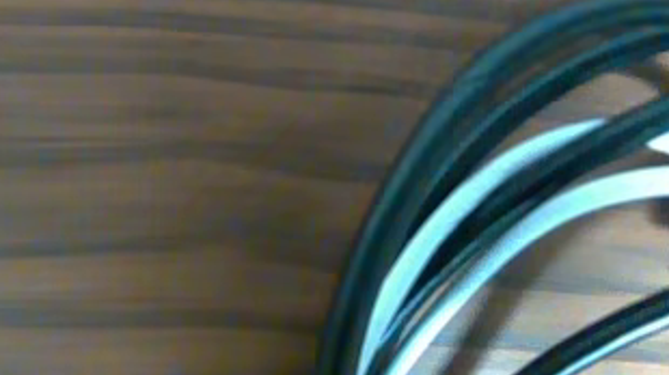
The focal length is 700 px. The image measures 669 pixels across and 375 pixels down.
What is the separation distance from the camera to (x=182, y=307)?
92 millimetres

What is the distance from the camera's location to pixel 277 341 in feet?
0.308

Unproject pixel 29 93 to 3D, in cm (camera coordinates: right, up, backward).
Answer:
(-3.7, 1.1, -8.5)

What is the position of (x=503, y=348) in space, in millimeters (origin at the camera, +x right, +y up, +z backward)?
(24, -23, -98)

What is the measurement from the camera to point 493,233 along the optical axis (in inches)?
3.67

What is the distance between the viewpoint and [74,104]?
8.6cm

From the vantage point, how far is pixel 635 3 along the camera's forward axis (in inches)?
3.56

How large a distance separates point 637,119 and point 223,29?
0.178ft

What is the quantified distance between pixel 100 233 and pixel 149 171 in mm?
10

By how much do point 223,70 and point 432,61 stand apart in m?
0.027

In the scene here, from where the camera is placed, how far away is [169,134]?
88 millimetres

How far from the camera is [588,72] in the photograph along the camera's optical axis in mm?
91

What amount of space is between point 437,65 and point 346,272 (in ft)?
0.096

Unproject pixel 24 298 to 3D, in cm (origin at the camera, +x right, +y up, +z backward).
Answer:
(-4.0, -1.4, -8.9)

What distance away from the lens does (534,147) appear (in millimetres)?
92

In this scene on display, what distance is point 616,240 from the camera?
98 millimetres

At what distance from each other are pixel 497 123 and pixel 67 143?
5.4cm
